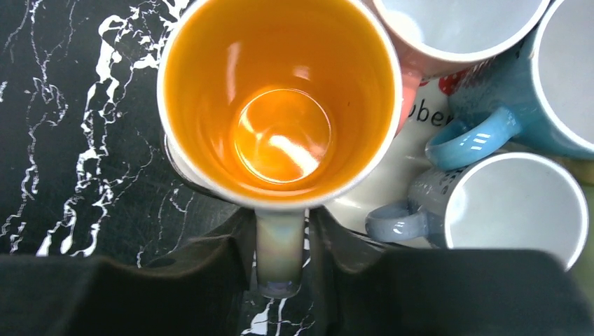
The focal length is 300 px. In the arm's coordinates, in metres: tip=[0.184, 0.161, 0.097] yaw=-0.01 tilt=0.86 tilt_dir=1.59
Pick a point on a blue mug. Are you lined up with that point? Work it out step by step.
Blue mug: pixel (520, 101)
Spot straight below the gripper: (281, 207)
Gap right in the image ≈ 0.111 m
Gap up in the image ≈ 0.048 m
Image right, in the arm's axes = (cos(yaw), sin(yaw)) = (cos(-0.01), sin(-0.01)) = (1.000, -0.010)
Image up, in the arm's axes = (-sin(yaw), cos(yaw)) = (0.010, 1.000)
Move = gap right · image right + gap up · image up = 0.111 · (1.000, -0.010) + 0.048 · (0.010, 1.000) = (0.111, 0.047) m
Target = tip + move = (0.184, 0.161) + (0.111, 0.047) = (0.295, 0.208) m
Length of the move = √(0.111² + 0.047²) = 0.121 m
Lined up (within 0.02 m)? 0.121 ≥ 0.02, so no
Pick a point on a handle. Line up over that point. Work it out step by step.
Handle: pixel (461, 145)
Spot straight below the gripper: (281, 207)
Gap right in the image ≈ 0.088 m
Gap up in the image ≈ 0.029 m
Image right, in the arm's axes = (cos(yaw), sin(yaw)) = (cos(-0.01), sin(-0.01)) = (1.000, -0.010)
Image up, in the arm's axes = (-sin(yaw), cos(yaw)) = (0.010, 1.000)
Move = gap right · image right + gap up · image up = 0.088 · (1.000, -0.010) + 0.029 · (0.010, 1.000) = (0.088, 0.028) m
Target = tip + move = (0.184, 0.161) + (0.088, 0.028) = (0.272, 0.189) m
Length of the move = √(0.088² + 0.028²) = 0.092 m
Lined up before moving (within 0.02 m)? 0.092 ≥ 0.02, so no
